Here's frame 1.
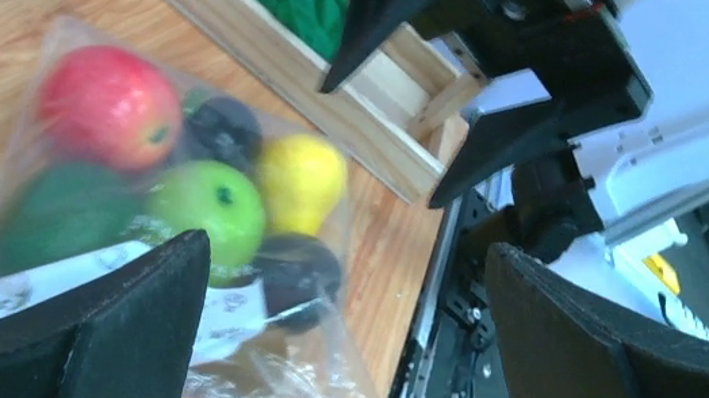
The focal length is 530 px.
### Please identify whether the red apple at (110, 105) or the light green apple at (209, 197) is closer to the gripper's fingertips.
the light green apple

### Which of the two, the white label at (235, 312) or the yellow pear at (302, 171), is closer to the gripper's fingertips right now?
the white label

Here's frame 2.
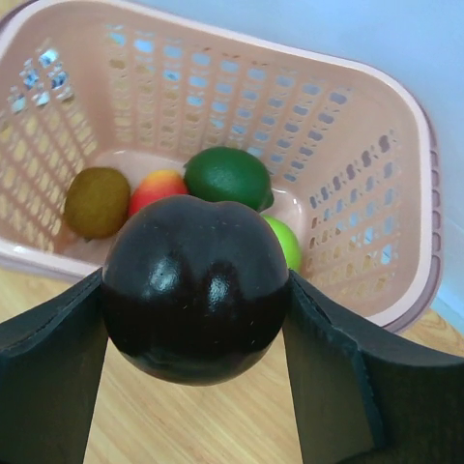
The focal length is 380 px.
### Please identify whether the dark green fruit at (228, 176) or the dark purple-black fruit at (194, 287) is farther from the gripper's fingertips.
the dark green fruit

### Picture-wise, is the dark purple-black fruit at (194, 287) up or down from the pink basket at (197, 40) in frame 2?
down

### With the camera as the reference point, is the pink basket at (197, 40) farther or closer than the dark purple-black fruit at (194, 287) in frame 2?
farther

